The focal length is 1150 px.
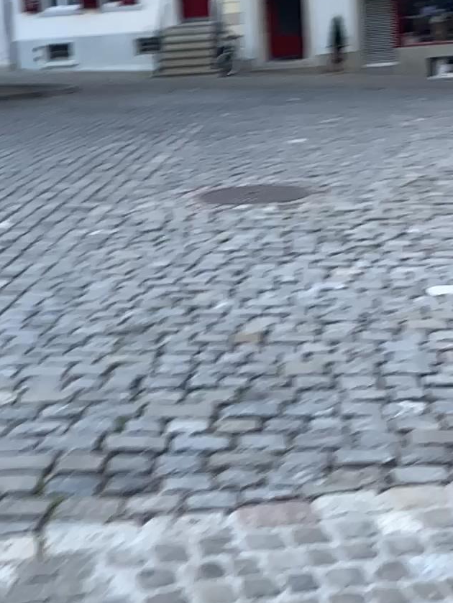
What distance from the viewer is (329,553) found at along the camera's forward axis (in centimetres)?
277

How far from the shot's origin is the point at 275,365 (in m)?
4.20

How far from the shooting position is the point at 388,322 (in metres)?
4.64

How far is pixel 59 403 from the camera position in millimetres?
3913

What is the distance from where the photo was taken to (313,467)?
3.30 meters

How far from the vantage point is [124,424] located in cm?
369
